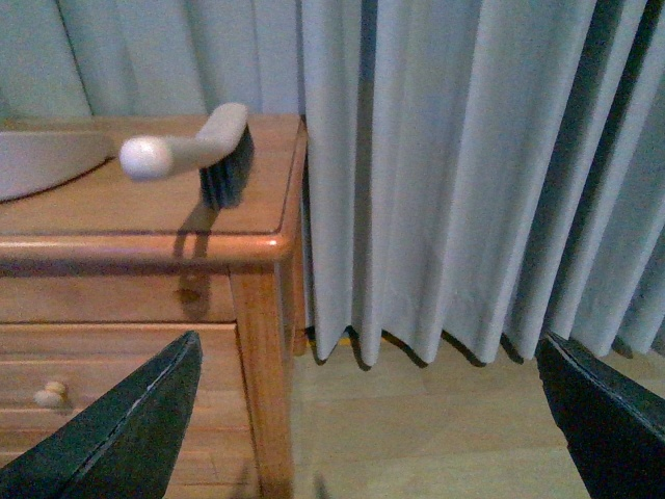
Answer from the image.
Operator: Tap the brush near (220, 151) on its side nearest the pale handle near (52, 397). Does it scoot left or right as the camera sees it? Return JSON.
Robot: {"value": "right"}
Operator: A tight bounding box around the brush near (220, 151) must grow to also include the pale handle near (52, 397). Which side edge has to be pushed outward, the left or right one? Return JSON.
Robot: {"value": "left"}
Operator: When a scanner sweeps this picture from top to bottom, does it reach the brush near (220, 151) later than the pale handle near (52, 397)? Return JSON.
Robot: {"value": "no"}
